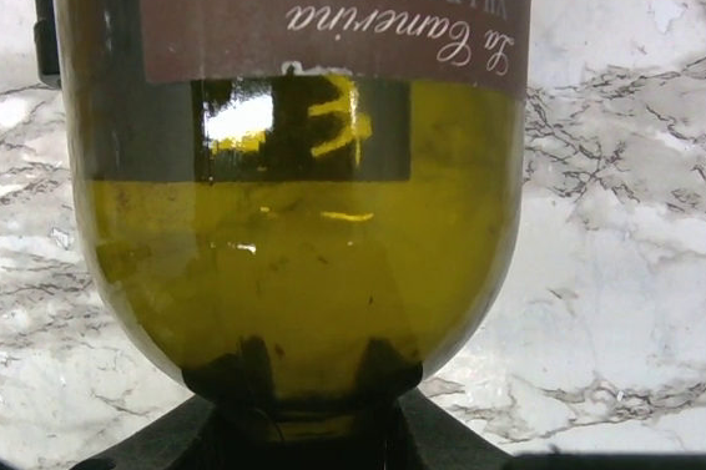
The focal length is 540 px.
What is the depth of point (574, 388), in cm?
27.0
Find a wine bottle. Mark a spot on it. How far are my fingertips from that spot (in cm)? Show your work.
Where the fingertips would meet: at (319, 362), depth ≈ 14.9 cm
Wine bottle: at (297, 119), depth ≈ 7.6 cm
Ahead = object depth − fingertip depth = 7.6 − 14.9 = -7.3 cm
Right of the fingertips ≈ -0.1 cm
Down from the fingertips ≈ -4.3 cm
Distance = √(ahead² + right² + down²) = √((-7.3)² + (-0.1)² + (-4.3)²) = 8.5 cm
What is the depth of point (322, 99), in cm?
7.5
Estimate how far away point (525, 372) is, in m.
0.268
